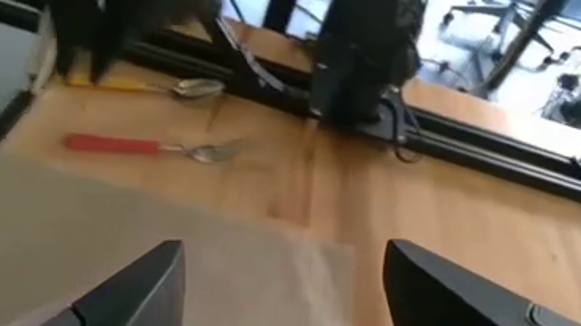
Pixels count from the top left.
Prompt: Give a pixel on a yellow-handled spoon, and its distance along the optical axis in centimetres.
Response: <181, 89>, 62.7cm

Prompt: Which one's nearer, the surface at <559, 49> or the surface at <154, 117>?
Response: The surface at <154, 117>.

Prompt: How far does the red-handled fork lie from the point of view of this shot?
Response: 53.9cm.

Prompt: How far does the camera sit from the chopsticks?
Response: I can't find the chopsticks in this picture.

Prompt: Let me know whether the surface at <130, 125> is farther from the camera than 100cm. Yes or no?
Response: No.

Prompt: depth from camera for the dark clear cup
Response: I can't see the dark clear cup here.

